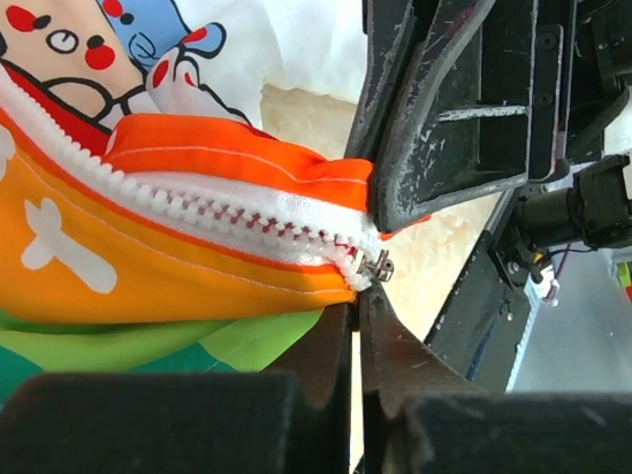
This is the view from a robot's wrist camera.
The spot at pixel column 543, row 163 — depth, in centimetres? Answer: 15.7
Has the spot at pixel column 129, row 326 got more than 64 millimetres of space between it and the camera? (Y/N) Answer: Y
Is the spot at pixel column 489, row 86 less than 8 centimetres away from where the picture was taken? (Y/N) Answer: N
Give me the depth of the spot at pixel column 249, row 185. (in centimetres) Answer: 12.0
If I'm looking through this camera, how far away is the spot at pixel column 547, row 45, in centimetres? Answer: 14.8
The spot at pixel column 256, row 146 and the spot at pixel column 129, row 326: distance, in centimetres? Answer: 7.1
